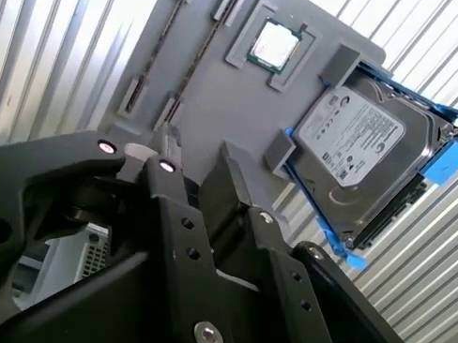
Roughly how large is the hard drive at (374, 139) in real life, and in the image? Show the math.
Real size ≈ 9.9 cm
Opposite edges: (318, 208), (409, 99)
Size in pixels = sqrt((409 - 318)^2 + (208 - 99)^2) = 142 px
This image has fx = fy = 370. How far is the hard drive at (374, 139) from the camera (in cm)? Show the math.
Distance from the camera = focal length * real size / size in pixels = 370 * 9.9 / 142 = 25.8 cm
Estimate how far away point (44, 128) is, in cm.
36.5
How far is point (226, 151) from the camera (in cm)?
35.7
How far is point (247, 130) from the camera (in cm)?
36.6
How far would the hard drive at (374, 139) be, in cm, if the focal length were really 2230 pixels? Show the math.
Distance from the camera = focal length * real size / size in pixels = 2230 * 9.9 / 142 = 155.5 cm
